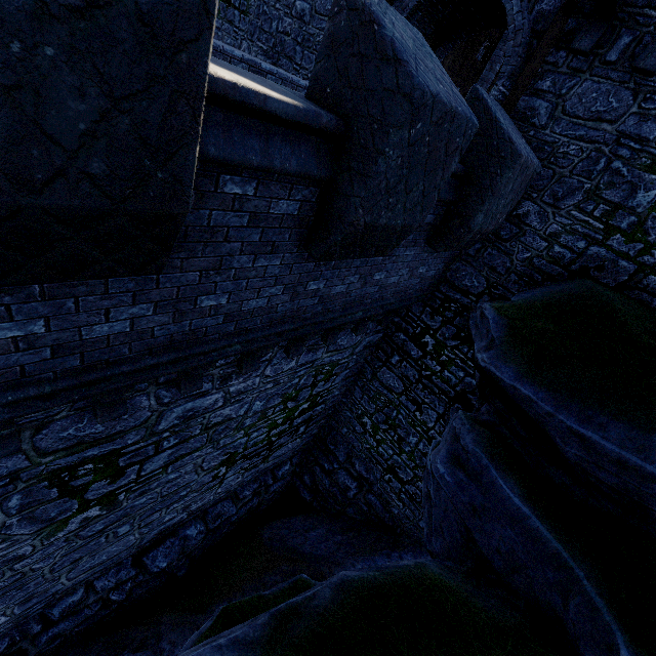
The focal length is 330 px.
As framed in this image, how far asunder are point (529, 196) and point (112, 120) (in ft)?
22.9

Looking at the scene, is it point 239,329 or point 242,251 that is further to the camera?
point 239,329

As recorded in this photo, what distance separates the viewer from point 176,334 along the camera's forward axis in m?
3.37

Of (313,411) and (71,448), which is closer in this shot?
(71,448)

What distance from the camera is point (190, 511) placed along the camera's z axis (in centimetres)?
873

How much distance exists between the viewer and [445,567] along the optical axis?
3900 millimetres

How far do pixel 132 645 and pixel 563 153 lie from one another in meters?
13.7

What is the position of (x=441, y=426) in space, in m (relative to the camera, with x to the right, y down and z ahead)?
(2.96, 2.58, 8.56)

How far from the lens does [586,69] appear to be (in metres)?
5.41

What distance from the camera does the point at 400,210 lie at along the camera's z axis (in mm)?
3557

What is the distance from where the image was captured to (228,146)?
2.37 meters

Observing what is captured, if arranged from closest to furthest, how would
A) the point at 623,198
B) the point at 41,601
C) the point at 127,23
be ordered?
the point at 127,23
the point at 623,198
the point at 41,601

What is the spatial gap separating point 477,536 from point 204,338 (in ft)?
13.1

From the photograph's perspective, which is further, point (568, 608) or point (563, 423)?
point (563, 423)

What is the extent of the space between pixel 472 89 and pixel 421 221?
8.57 ft

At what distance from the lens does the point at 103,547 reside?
22.1ft

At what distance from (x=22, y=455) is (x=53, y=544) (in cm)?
293

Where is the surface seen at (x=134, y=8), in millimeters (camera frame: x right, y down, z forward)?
(-766, -1265, 1300)

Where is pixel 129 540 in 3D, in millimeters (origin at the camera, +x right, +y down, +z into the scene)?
(-4471, 4795, 7395)

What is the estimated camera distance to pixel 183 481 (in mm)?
7152

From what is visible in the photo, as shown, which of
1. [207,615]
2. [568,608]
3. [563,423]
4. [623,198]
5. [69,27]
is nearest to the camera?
[69,27]

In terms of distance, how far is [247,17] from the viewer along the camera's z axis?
411 inches

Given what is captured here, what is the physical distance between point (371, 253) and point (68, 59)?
332 cm
